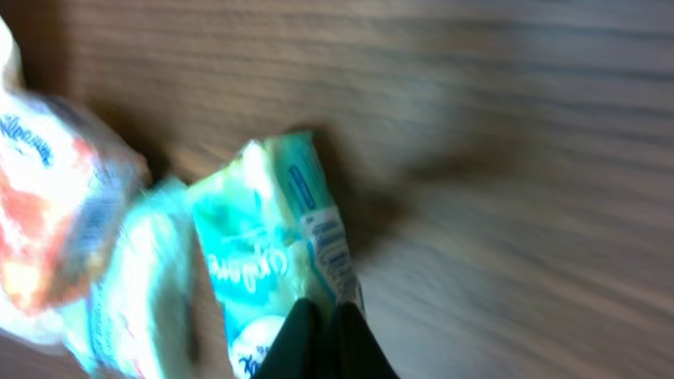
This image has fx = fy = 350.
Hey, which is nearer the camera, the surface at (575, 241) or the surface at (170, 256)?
the surface at (575, 241)
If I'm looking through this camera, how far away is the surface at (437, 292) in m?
~0.132 meters
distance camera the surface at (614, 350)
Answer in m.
~0.116 meters
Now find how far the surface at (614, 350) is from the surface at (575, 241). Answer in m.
~0.042 meters
